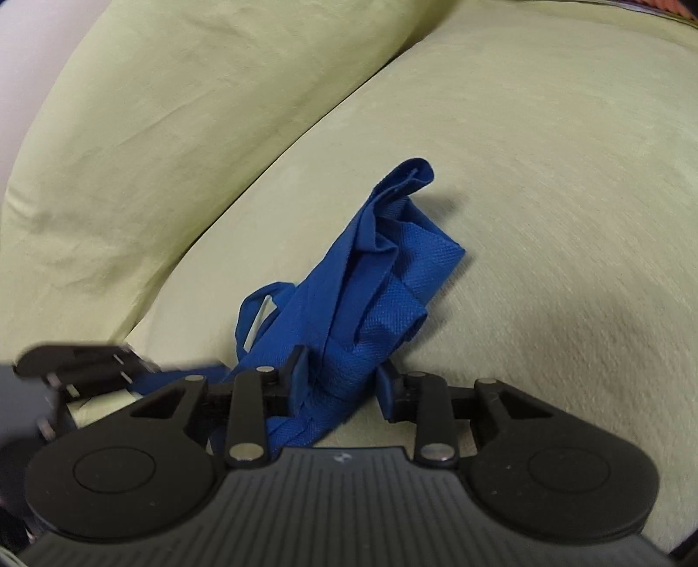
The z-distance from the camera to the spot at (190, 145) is 16.5 in.
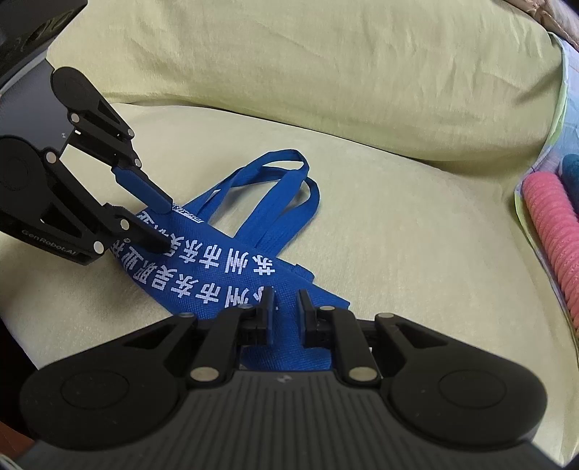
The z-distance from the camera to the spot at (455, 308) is 7.5 in.
